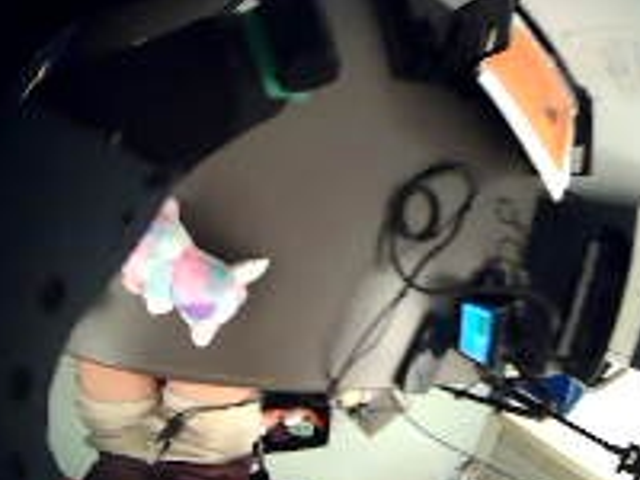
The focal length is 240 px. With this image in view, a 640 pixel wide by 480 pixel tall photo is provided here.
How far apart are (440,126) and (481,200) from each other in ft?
0.514

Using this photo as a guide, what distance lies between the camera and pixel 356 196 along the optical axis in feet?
1.020

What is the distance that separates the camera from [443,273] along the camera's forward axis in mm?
369

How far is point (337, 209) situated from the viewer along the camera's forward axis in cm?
30.5

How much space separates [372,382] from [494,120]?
1.774ft

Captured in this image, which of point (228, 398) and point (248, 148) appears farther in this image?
point (228, 398)

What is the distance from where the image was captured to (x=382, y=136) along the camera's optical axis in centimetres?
31.0

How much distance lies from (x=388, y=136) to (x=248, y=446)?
657 millimetres

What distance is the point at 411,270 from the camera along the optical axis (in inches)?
13.79

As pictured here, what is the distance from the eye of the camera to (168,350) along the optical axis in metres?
0.265

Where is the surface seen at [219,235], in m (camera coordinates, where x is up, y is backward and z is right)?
(0.008, -0.271, -0.113)

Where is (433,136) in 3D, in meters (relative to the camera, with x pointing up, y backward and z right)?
(0.167, -0.334, 0.163)

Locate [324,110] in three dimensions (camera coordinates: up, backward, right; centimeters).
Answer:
(15.9, -28.6, -0.1)

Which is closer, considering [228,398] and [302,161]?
[302,161]

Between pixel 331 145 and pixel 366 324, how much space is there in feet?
0.815

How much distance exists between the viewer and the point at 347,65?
0.955 ft

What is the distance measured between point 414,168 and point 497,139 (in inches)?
8.91

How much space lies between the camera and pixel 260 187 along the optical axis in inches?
10.93

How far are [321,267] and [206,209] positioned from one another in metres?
0.151

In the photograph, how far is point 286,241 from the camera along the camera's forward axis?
29.2cm
